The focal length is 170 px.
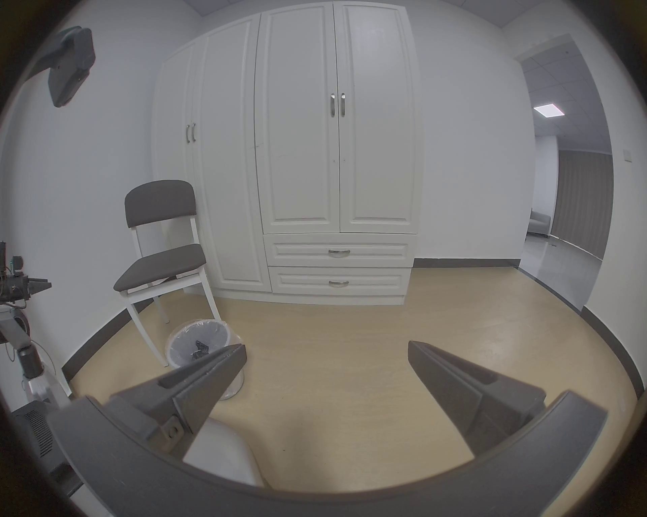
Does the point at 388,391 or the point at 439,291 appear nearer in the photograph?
the point at 388,391

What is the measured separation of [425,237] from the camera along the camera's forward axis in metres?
1.362

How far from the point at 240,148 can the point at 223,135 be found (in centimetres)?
12.8

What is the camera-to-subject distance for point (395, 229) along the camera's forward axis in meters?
0.821

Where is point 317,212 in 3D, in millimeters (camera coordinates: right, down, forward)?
(-26, -223, 824)

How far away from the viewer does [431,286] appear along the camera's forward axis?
1163 mm

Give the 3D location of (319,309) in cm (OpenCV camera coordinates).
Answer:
(-2.0, 30.0, 100.0)

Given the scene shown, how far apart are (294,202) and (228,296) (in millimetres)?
787

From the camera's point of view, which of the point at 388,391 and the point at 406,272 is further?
the point at 406,272

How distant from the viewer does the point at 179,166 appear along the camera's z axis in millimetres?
763

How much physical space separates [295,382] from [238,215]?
2.731ft

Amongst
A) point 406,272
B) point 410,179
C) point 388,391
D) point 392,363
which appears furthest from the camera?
point 406,272

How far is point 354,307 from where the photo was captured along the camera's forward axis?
1.003m

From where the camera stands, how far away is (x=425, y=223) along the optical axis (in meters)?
1.317

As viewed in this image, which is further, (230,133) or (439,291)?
(439,291)

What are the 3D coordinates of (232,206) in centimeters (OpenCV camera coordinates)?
(-48.1, -27.5, 84.3)

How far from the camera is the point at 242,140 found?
70.7 cm

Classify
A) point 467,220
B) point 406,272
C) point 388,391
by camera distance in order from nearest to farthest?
1. point 388,391
2. point 406,272
3. point 467,220

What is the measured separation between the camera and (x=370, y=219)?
0.817m

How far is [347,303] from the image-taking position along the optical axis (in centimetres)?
101.9

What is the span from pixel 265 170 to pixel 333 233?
1.493 feet

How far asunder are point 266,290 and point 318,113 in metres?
0.989

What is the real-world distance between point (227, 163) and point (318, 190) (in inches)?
19.58
